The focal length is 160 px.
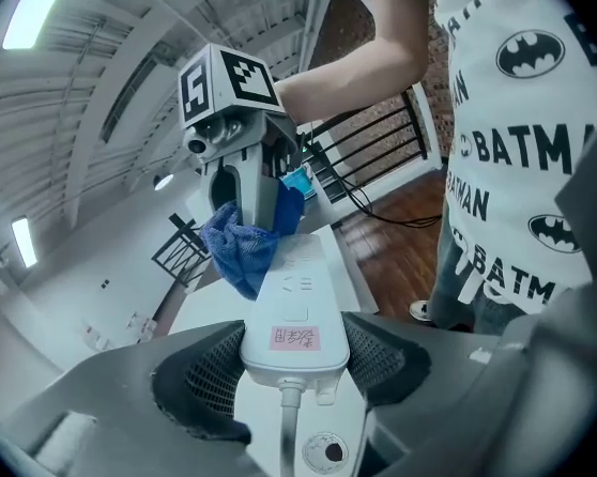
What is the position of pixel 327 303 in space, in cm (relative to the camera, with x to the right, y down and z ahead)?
(2.1, 4.6, 11.0)

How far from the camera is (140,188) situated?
3.130m

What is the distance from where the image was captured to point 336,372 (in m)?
0.070

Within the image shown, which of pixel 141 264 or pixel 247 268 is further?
pixel 141 264

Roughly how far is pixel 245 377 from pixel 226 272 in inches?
11.93

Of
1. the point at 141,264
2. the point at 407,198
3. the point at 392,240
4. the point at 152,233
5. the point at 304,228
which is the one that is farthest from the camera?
the point at 152,233

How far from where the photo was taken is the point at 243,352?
0.255ft

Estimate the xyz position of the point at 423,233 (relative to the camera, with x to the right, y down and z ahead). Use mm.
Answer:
(944, -28, 1067)

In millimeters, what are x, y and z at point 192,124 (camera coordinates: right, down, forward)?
(-95, -104, 109)

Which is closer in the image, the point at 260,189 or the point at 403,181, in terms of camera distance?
the point at 260,189

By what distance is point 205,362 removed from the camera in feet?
0.197

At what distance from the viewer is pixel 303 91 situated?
6.09 inches

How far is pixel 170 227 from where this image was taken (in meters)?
3.726

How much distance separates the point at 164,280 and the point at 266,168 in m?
4.504

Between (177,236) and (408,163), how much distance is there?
129.36 inches

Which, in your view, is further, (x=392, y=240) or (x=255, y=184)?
(x=392, y=240)

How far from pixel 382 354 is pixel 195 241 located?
3723mm

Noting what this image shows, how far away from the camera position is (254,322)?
0.097m

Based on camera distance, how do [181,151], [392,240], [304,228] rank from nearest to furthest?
[304,228] < [392,240] < [181,151]

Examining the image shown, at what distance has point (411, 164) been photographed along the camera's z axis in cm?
157.5

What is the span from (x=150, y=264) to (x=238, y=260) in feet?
14.670

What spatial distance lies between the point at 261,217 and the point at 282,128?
8.4cm

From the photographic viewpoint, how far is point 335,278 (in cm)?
34.4
